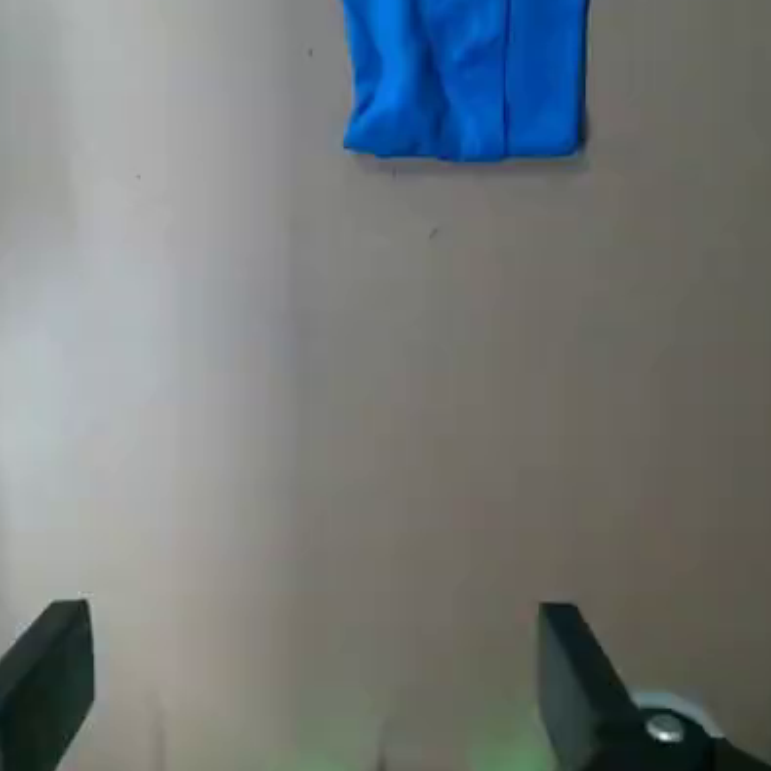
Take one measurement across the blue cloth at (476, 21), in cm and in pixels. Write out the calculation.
True size: about 16.7 cm
Edges: (346, 28), (584, 17)
Size in pixels = sqrt((584 - 346)^2 + (28 - 17)^2) = 238 px
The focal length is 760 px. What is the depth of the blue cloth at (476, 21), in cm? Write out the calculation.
Distance from the camera = focal length * true size / size in pixels = 760 * 16.7 / 238 = 53.3 cm
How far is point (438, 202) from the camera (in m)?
0.565
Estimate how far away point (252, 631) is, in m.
0.656
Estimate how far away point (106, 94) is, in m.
0.552
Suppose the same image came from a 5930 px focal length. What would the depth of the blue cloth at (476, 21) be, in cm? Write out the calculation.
Distance from the camera = focal length * true size / size in pixels = 5930 * 16.7 / 238 = 416.1 cm
